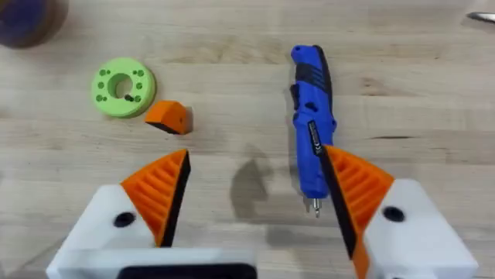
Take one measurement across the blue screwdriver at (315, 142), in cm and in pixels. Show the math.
Real span ≈ 20.0 cm
Endpoints: (307, 46), (321, 198)
Span in pixels = √((321 − 307)² + (198 − 46)²) = 153 px
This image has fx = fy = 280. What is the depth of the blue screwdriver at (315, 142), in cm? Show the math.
Depth = focal length × real span ÷ span in pixels = 280 × 20.0 ÷ 153 = 36.6 cm
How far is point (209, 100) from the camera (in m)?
0.414
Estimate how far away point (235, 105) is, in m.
0.410
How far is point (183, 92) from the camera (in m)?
0.418
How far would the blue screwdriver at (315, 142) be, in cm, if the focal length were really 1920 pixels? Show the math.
Depth = focal length × real span ÷ span in pixels = 1920 × 20.0 ÷ 153 = 251.0 cm
